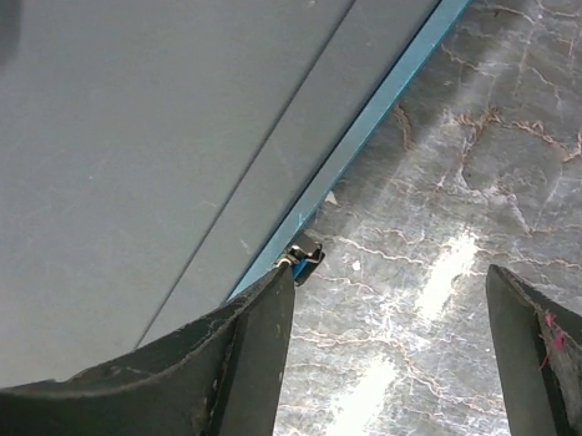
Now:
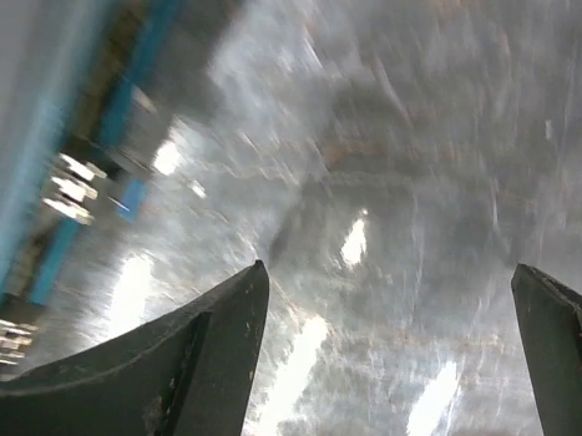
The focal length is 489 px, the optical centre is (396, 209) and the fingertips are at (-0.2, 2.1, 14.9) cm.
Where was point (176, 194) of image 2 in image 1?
[341, 269]
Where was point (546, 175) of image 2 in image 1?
out of view
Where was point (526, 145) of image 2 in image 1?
out of view
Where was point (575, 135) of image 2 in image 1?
out of view
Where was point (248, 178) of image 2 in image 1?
[395, 260]
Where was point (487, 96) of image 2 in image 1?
out of view
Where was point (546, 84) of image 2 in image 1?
out of view
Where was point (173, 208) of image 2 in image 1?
[337, 278]
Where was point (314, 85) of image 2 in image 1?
[459, 201]
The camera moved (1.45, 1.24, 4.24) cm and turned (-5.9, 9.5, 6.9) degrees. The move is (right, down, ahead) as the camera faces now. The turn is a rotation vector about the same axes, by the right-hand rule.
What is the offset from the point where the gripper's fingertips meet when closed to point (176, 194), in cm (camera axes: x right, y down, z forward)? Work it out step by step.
Same point in image 1: (341, 269)
Lens distortion: small
With the camera's turn undone = (341, 269) rotated by (5.9, -9.5, -6.9) degrees = (262, 231)
Shift in x = 262 - 176 = 86 px
Pixels from centre = 262 - 396 = -134 px
Depth = (focal length * move right - pixels from centre * move ahead) / shift = (489 * 1.45 - (-134) * 4.24) / 86 = (709.05 - (-568.16)) / 86 = 1277.21 / 86 = 14.9 cm
Right of the camera = (x - centre x) * depth / focal length = (176 - 396) * 14.9 / 489 = -6.7 cm
Down from the camera = (y - centre y) * depth / focal length = (194 - 209) * 14.9 / 489 = -0.5 cm
From the fingertips = (right, down, depth) - fingertips = (-6.7, -0.5, 14.9) - (-0.2, 2.1, 14.9) = (-6.5, -2.6, 0.0) cm
Between the fingers? no
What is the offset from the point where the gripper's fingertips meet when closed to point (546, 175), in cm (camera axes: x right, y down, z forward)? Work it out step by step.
Same point in image 1: out of view, so can't triangulate
Estimated depth ≈ 14.3 cm
Right of the camera = (x - centre x) * depth / focal length = (546 - 396) * 14.3 / 489 = 4.4 cm
Down from the camera = (y - centre y) * depth / focal length = (175 - 209) * 14.3 / 489 = -1.0 cm
From the fingertips = (right, down, depth) - fingertips = (4.4, -1.0, 14.3) - (-0.2, 2.1, 14.9) = (4.6, -3.1, -0.6) cm
Between the fingers? no
